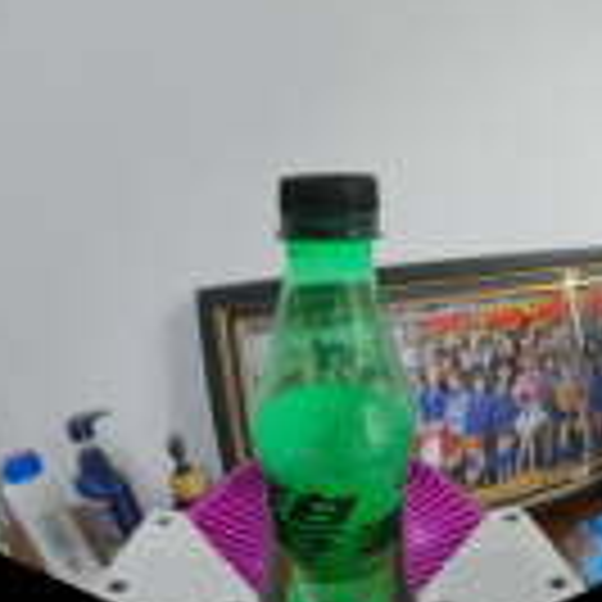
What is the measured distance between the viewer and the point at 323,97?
0.455 metres

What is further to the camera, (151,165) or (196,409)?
(196,409)

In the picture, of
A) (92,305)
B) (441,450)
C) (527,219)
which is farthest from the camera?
(92,305)

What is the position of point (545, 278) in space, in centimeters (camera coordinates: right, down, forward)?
(29.5, -2.8, 41.5)

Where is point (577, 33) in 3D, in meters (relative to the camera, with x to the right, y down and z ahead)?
(0.443, -0.450, 0.411)

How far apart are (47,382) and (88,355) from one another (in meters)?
0.108

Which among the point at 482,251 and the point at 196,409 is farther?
the point at 196,409

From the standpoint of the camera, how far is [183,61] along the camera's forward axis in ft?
1.493

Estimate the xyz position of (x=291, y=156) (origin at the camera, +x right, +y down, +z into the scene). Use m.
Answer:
(-0.013, -0.178, 0.466)

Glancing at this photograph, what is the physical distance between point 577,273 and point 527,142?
192mm

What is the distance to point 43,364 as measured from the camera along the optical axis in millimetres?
521

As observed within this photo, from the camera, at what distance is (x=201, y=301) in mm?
429

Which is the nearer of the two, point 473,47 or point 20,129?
point 473,47

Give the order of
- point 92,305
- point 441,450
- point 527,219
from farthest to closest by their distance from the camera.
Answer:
point 92,305
point 527,219
point 441,450

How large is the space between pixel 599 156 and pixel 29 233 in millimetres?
877

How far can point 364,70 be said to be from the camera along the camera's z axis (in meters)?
0.447

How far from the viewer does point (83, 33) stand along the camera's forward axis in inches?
17.80

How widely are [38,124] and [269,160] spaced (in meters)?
0.399

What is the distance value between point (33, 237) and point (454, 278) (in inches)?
23.33

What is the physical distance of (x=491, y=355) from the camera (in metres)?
0.425

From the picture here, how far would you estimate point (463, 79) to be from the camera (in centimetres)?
44.0

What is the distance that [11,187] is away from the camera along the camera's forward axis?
19.31 inches

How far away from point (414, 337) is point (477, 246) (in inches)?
5.90
